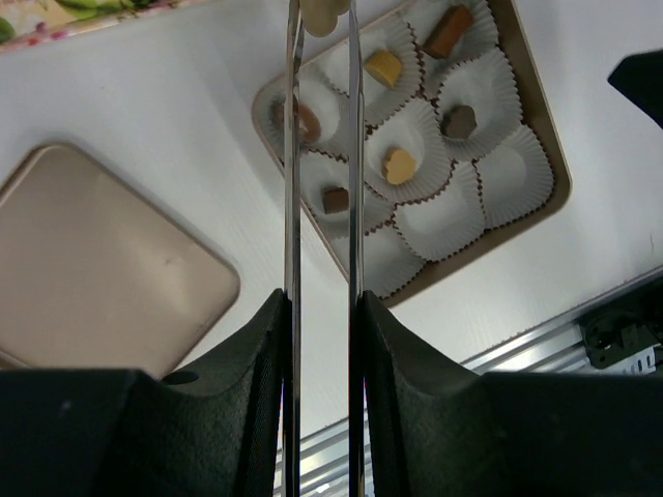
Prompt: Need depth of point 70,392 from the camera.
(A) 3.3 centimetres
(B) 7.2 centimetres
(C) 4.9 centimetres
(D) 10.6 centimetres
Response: A

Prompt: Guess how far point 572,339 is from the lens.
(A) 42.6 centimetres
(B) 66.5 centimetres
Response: A

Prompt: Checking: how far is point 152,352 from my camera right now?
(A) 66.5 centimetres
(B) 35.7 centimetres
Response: B

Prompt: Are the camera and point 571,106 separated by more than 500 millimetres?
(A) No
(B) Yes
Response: A

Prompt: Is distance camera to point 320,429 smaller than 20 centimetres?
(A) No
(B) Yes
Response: A

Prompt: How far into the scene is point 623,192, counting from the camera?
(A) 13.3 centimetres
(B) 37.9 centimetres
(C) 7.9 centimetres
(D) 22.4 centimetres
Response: B

